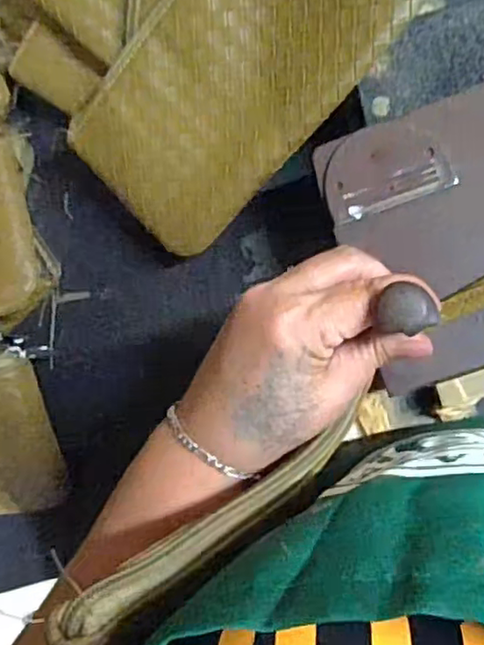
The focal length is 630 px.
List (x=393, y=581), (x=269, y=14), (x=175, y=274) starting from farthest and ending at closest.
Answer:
1. (x=175, y=274)
2. (x=269, y=14)
3. (x=393, y=581)

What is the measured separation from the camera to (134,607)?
0.189 m

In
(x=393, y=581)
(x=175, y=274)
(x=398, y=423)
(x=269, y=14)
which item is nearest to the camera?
(x=393, y=581)

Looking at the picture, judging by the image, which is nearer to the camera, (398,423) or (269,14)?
(269,14)

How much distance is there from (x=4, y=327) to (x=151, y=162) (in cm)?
15.7

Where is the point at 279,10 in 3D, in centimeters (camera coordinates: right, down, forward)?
(2.1, -16.8, 34.0)

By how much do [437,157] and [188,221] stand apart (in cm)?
14.8

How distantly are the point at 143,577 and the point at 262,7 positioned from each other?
29.3 centimetres

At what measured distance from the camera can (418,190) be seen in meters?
0.311

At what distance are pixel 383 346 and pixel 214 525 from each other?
0.103 m

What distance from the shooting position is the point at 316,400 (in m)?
0.249

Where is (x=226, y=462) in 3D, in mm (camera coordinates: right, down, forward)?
(-6, 57, 257)

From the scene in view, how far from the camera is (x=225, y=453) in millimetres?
256

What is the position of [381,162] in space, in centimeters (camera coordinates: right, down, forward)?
(7.1, -8.1, 31.7)

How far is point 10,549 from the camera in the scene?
1.425 ft

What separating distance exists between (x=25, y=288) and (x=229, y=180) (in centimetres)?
13.7

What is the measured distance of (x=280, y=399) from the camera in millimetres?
244

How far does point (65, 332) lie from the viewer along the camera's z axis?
1.434ft

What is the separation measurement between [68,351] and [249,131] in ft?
0.636

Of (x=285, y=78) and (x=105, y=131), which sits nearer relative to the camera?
(x=285, y=78)

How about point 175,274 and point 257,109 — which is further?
point 175,274

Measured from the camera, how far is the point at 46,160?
447mm

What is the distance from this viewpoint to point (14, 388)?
0.374 meters
